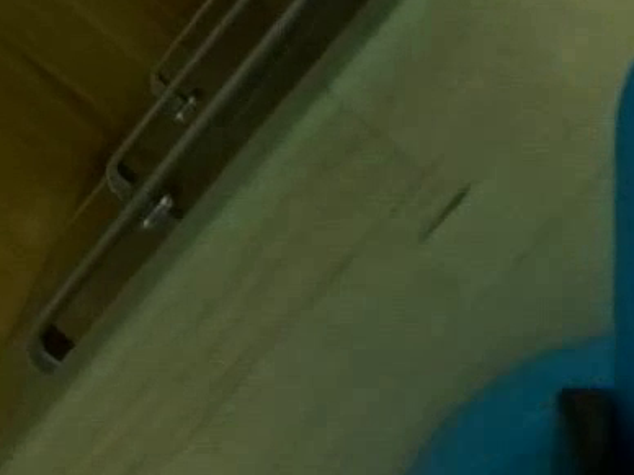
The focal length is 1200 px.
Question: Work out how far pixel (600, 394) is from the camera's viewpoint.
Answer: Approx. 158 mm.

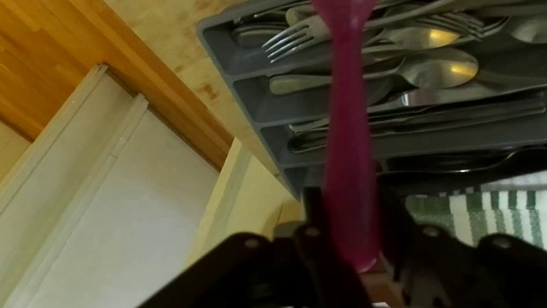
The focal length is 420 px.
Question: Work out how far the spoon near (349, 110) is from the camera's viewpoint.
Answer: Approx. 166 mm.

